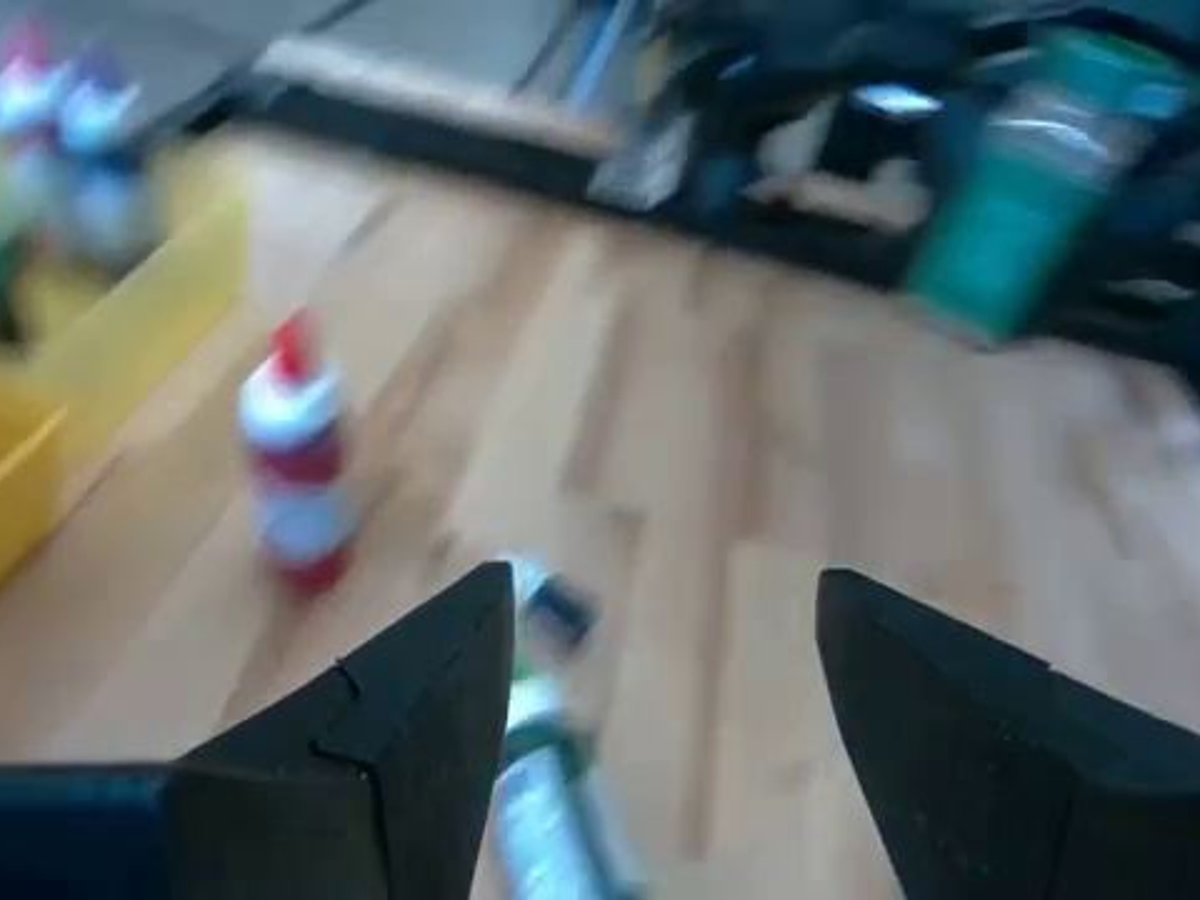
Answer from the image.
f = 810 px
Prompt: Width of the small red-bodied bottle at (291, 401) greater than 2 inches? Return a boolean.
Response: False

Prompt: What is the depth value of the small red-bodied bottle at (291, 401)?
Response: 10.3 inches

